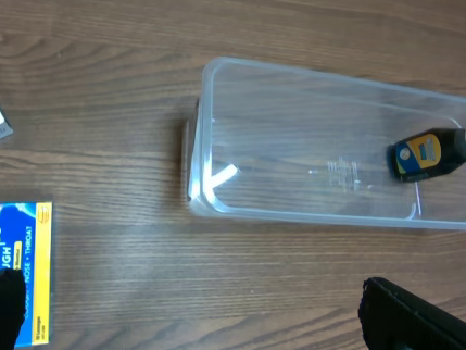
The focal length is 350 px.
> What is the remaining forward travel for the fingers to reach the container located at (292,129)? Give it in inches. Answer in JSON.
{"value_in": 12}
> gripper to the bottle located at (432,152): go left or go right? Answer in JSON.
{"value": "right"}
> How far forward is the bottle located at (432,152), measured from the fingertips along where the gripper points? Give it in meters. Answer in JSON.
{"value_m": 0.27}
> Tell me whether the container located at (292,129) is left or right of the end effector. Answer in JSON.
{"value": "right"}
